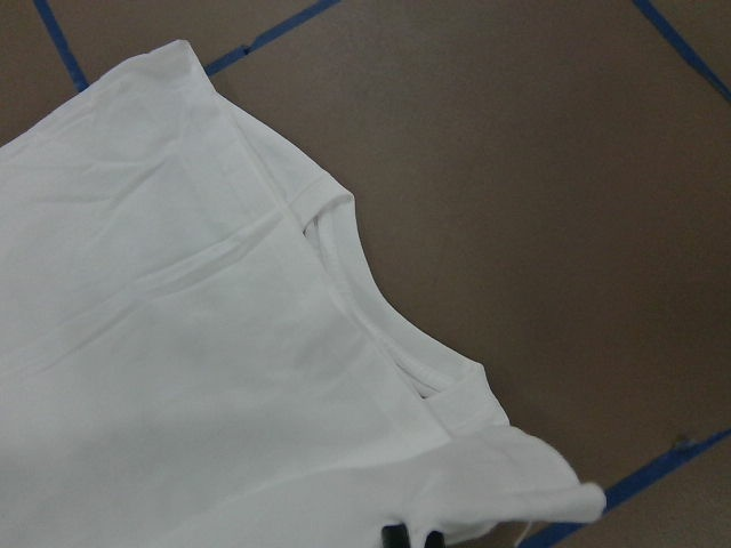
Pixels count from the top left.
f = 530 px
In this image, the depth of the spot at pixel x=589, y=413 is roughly 32.0cm.
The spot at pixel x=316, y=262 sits 36.3cm from the camera.
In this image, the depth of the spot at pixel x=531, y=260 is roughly 34.7cm.
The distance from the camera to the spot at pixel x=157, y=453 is 34.3cm.
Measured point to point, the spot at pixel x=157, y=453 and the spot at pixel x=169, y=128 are 23.3cm apart.
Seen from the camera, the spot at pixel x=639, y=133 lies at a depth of 36.0cm.
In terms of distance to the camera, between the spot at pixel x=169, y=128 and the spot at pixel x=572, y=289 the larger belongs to the spot at pixel x=169, y=128.
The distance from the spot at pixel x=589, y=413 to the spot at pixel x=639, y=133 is 19.2cm.
